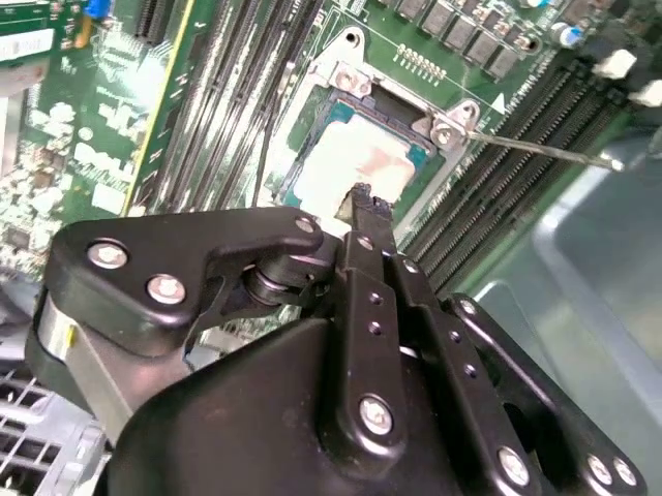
distance from camera to the surface at x=424, y=390?
[A] 74.3 centimetres [B] 35.9 centimetres [C] 8.3 centimetres [D] 17.3 centimetres
C

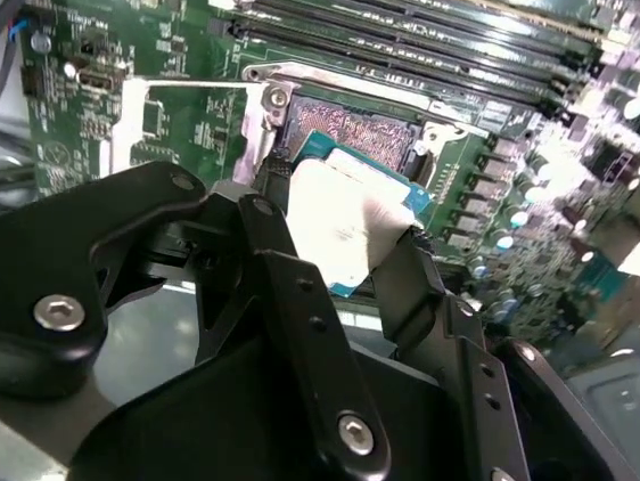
distance from camera to the surface at x=597, y=349?
[A] 50.1 centimetres [B] 24.6 centimetres [C] 12.1 centimetres [D] 101.9 centimetres
B

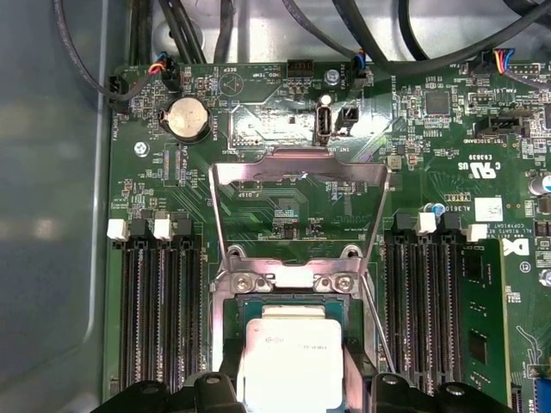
distance from camera to the surface at x=95, y=124?
[A] 16.0 centimetres [B] 3.7 centimetres [C] 7.7 centimetres [D] 33.6 centimetres
A

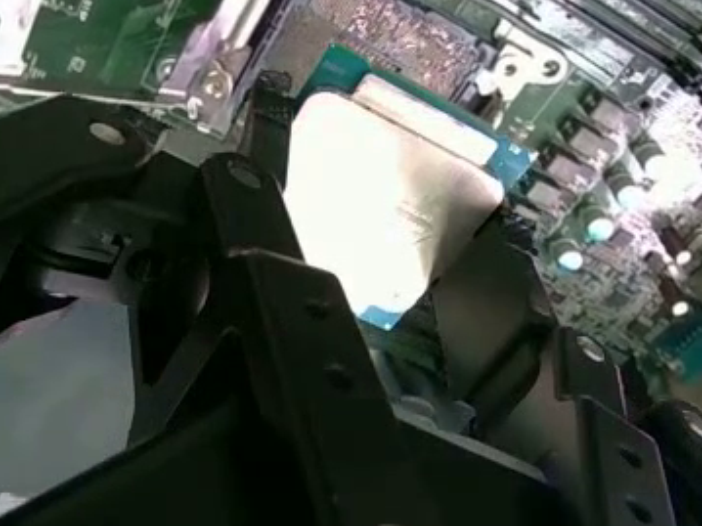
distance from camera to the surface at x=214, y=366?
[A] 16.8 centimetres [B] 4.7 centimetres [C] 8.9 centimetres [D] 2.5 centimetres
C

